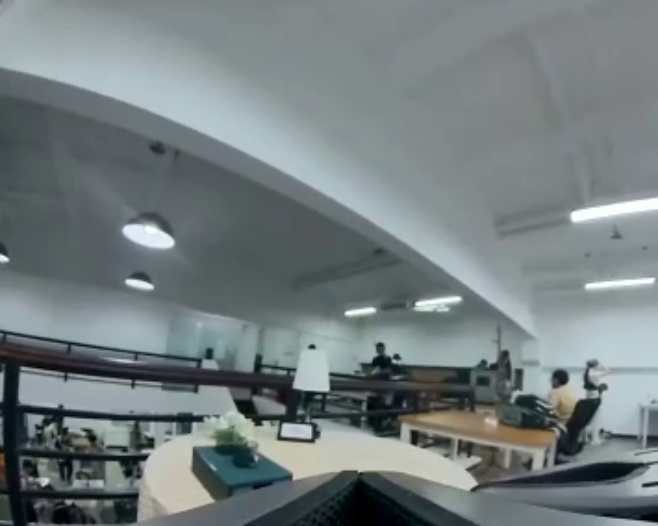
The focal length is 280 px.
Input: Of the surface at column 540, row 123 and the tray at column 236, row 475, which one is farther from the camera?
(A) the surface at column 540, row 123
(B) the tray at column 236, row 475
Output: A
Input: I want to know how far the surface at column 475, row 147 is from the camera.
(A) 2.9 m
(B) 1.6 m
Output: A
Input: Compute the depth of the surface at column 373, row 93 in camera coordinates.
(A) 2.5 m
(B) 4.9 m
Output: A
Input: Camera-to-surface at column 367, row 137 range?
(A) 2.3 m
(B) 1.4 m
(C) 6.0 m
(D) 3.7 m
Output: A
